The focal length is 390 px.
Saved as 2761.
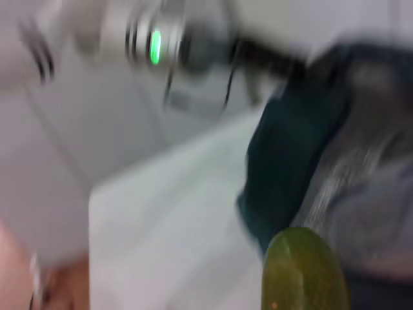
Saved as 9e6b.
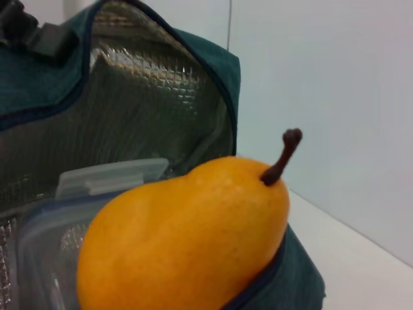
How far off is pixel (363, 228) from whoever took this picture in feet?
1.4
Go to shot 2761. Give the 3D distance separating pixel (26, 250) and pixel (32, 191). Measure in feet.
1.0
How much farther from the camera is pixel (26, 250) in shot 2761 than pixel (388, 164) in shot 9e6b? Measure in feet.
4.0
